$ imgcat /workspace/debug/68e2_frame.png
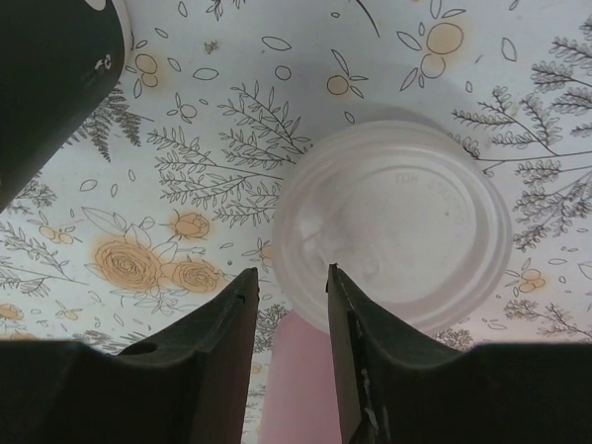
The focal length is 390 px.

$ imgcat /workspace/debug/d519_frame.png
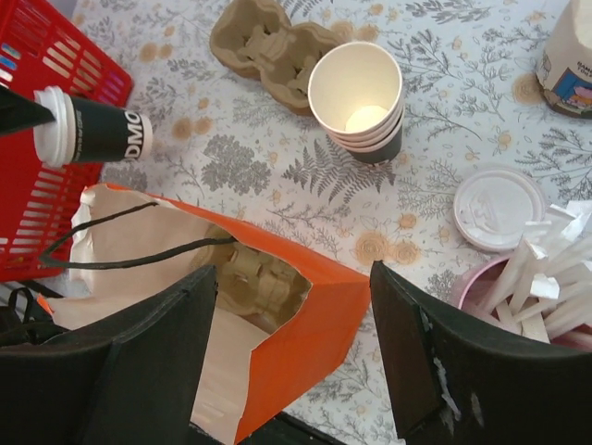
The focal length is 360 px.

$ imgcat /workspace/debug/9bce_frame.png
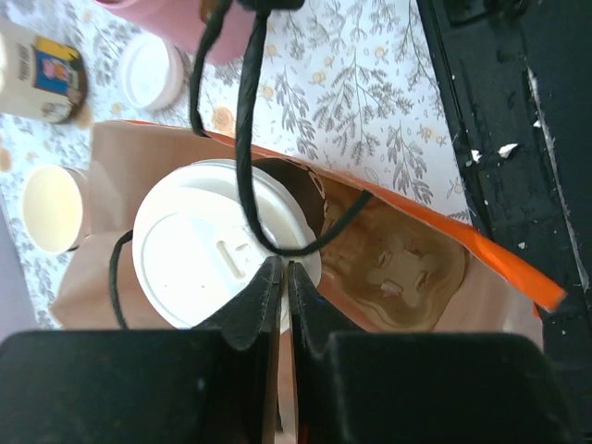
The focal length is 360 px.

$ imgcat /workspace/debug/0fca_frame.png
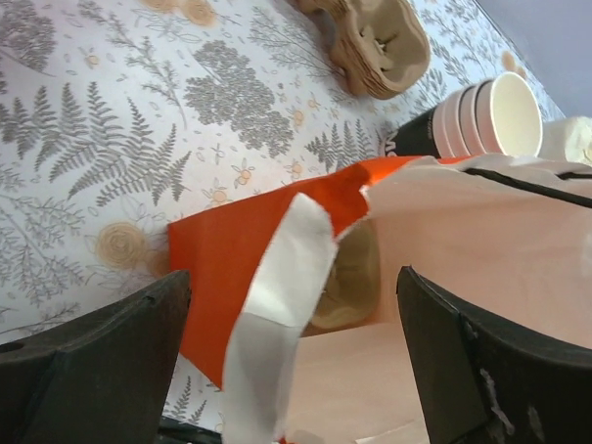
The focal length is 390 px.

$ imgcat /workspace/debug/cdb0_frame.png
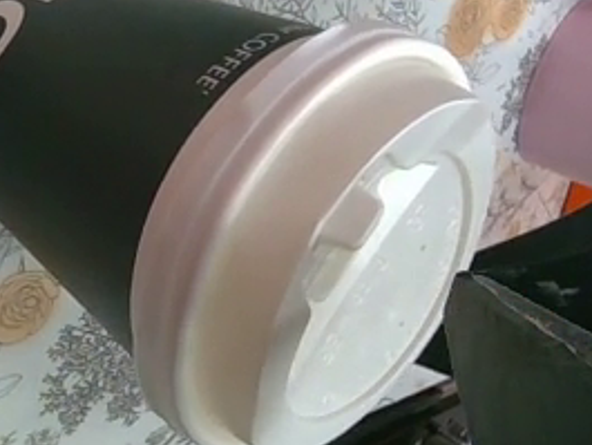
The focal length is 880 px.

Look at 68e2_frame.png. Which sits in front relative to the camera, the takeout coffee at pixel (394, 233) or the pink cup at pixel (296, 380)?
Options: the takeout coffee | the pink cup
the takeout coffee

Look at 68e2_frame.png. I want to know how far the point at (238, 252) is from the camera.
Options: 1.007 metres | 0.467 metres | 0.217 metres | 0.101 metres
0.217 metres

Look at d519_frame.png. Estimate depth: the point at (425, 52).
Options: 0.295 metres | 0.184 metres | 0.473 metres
0.473 metres

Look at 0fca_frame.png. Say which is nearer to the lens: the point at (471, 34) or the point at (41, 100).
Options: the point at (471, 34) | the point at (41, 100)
the point at (41, 100)

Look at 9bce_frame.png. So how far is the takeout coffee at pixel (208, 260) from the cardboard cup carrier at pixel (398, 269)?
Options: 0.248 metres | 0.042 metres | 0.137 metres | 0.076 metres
0.248 metres

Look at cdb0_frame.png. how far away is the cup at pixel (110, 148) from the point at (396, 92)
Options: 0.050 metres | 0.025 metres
0.050 metres

